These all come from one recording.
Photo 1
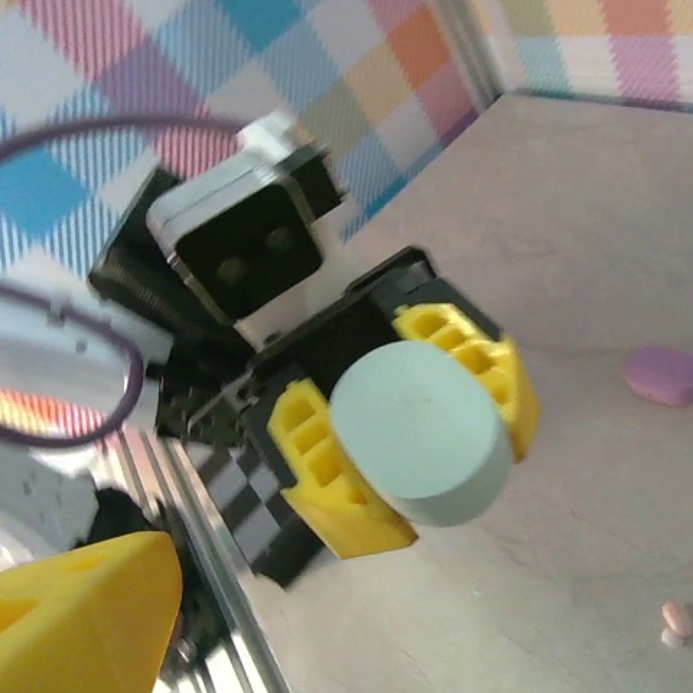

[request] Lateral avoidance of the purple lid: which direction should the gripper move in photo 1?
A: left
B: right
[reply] A
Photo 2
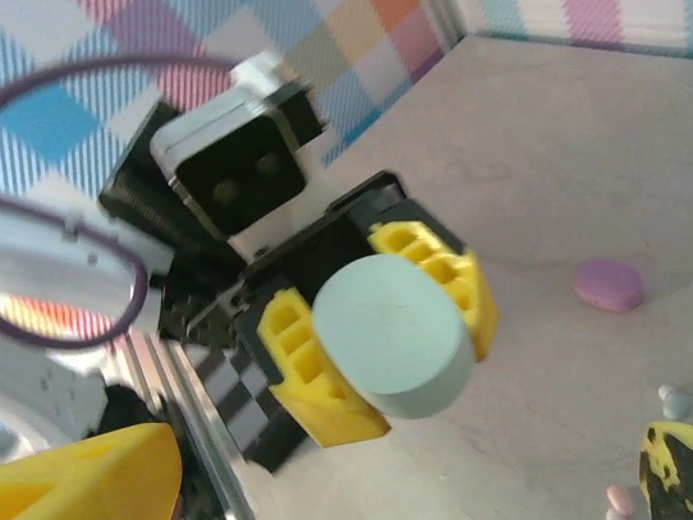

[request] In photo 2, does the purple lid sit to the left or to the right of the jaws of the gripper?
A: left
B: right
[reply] B
